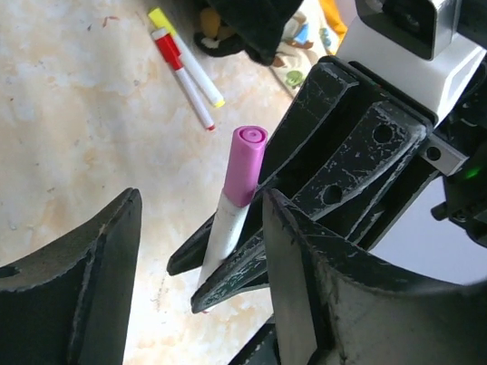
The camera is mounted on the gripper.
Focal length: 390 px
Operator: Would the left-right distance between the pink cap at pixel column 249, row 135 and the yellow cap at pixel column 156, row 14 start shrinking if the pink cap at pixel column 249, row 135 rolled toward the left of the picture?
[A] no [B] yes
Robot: [B] yes
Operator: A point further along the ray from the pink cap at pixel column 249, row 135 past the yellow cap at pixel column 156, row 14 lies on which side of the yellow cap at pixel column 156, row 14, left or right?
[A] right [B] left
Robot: [B] left
